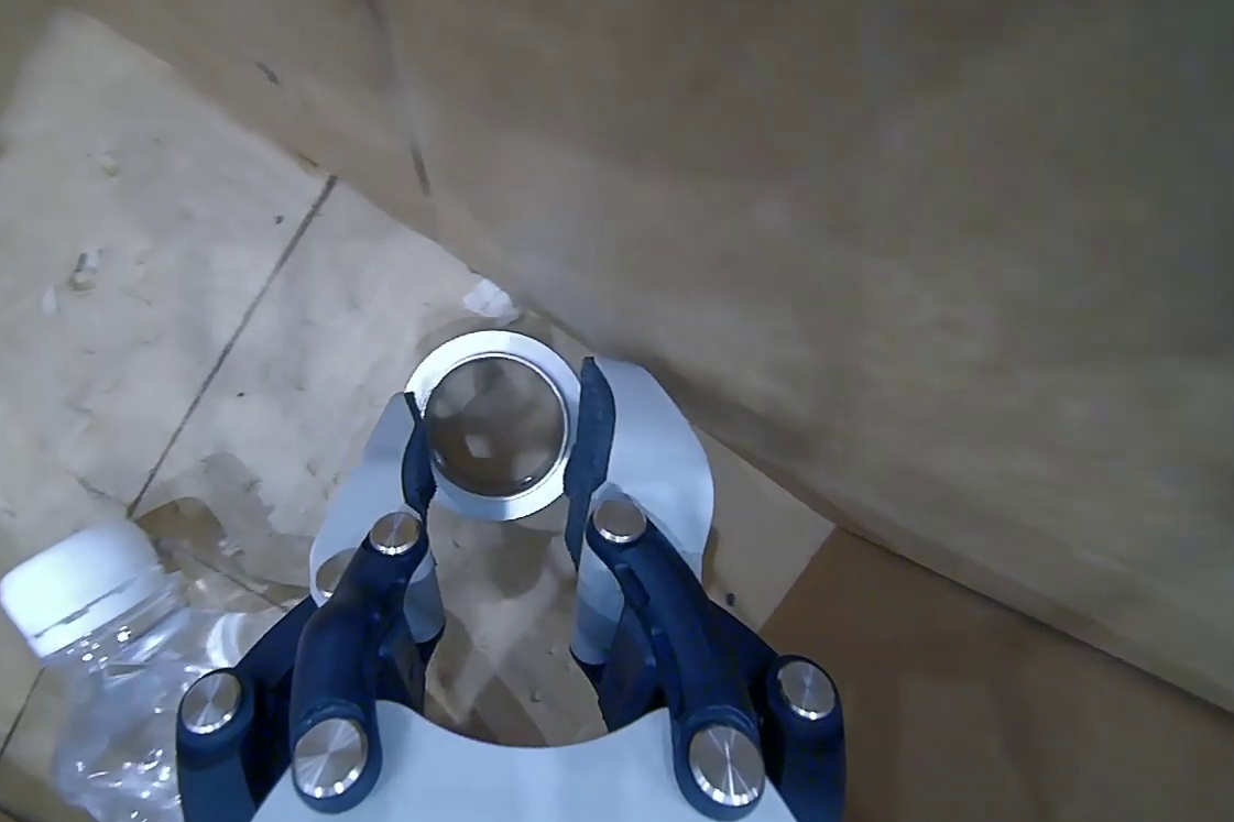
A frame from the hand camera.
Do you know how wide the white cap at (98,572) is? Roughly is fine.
about 0.02 m
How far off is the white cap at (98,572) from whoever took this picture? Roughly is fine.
about 0.12 m
